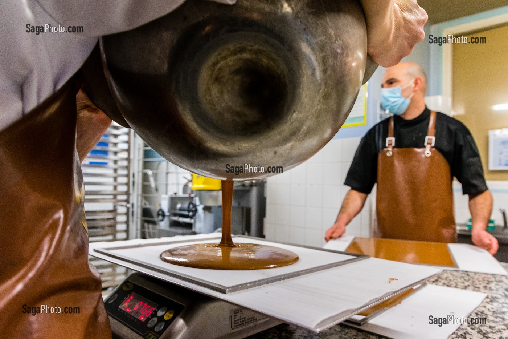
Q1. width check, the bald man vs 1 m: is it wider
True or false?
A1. false

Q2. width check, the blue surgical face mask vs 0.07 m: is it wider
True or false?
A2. true

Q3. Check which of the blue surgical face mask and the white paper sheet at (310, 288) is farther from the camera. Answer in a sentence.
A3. The blue surgical face mask is deeper.

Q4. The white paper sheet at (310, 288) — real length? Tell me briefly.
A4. close to 0.53 m

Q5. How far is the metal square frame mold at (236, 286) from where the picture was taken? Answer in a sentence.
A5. I'd say 0.69 m.

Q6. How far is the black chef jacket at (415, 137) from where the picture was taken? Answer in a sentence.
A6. Its depth is about 1.97 m.

